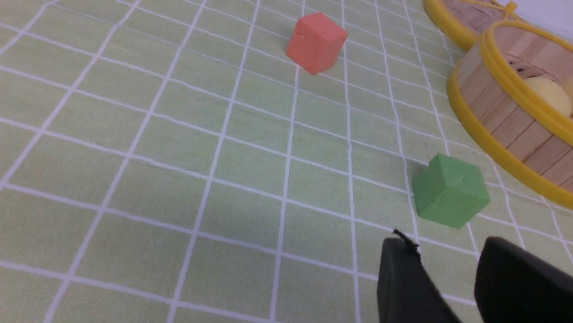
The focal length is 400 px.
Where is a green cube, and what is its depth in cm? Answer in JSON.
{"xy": [449, 189], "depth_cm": 27.1}
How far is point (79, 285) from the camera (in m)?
0.18
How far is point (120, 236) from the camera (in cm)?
20.4
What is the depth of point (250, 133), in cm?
28.6
